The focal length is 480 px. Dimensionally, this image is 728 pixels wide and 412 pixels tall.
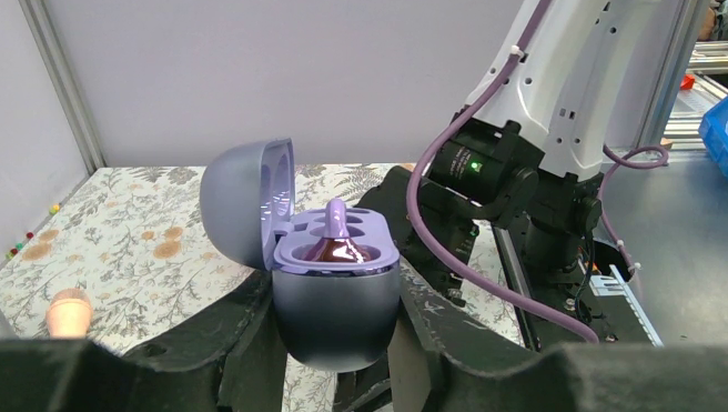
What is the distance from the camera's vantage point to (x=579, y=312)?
21.38 inches

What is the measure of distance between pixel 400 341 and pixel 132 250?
0.671m

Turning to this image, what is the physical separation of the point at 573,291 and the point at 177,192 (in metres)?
0.630

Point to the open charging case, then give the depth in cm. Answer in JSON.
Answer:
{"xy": [331, 304], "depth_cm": 10.7}

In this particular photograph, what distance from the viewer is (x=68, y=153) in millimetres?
850

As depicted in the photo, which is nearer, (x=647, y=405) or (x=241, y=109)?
(x=647, y=405)

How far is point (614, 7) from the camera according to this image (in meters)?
0.437

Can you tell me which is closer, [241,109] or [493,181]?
[493,181]

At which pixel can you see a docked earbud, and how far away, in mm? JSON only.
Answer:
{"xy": [334, 231], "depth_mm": 118}

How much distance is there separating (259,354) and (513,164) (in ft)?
1.088

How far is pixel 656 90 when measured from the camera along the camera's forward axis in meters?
0.790

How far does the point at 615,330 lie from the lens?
53.2cm

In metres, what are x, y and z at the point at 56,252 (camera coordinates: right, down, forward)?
(-0.458, 0.069, 0.686)

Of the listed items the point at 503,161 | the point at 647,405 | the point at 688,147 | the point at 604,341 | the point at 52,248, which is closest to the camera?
the point at 647,405

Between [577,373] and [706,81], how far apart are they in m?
1.370

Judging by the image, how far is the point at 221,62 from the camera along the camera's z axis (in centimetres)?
80.7

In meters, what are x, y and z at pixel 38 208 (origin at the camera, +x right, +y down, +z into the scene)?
(-0.547, 0.004, 0.771)

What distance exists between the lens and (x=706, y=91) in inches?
42.19

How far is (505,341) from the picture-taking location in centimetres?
8.3
